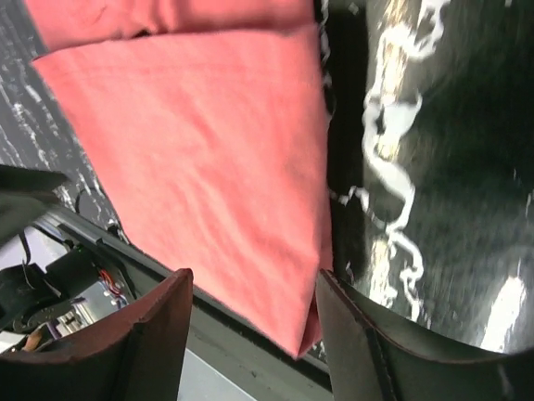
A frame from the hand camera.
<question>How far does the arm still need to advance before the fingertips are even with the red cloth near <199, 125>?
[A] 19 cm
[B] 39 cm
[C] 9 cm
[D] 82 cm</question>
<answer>C</answer>
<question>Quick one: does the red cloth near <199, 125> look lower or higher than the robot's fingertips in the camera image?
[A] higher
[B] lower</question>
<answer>A</answer>
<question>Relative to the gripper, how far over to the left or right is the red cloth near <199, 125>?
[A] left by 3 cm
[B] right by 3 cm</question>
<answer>A</answer>
